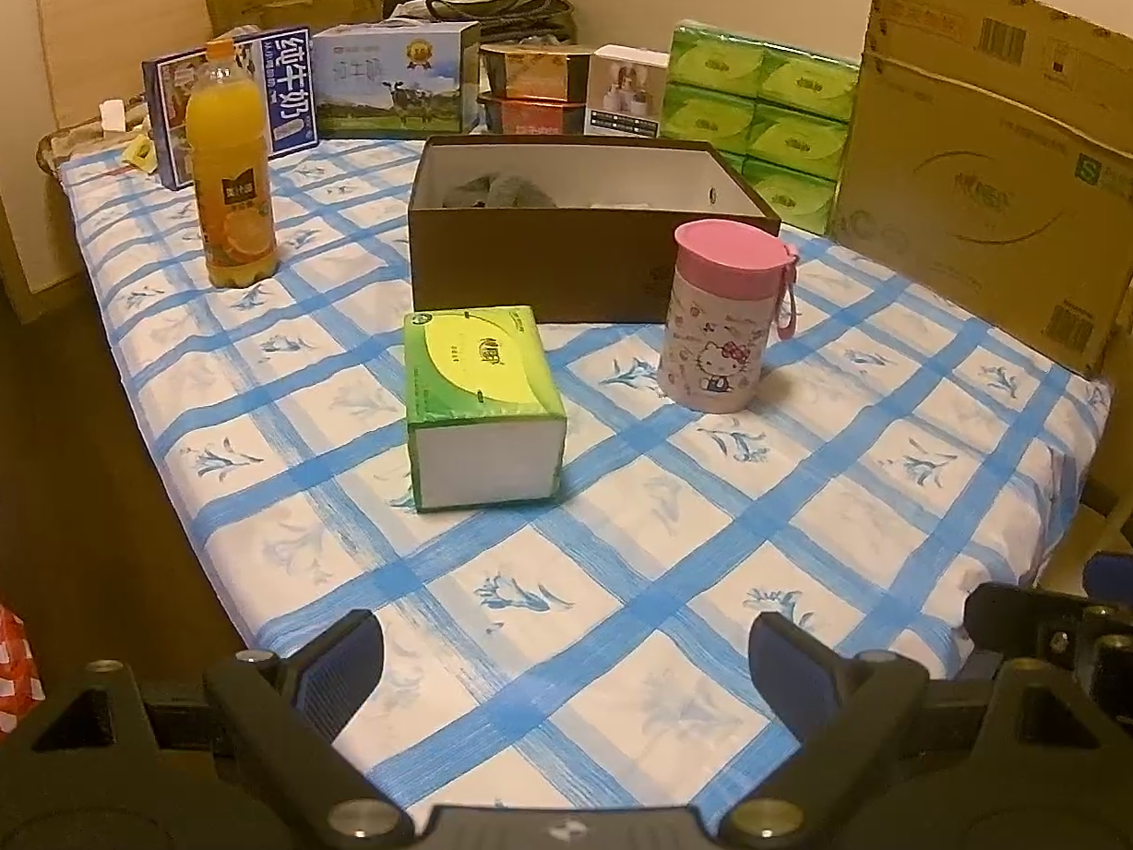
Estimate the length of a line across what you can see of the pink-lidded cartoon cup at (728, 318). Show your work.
Physical size ≈ 15.7 cm
Opposite edges: (717, 413), (740, 224)
Size in pixels = √((740 - 717)² + (413 - 224)²) = 190 px
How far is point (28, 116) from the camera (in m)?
1.199
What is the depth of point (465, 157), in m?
0.756
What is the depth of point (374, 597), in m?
0.403
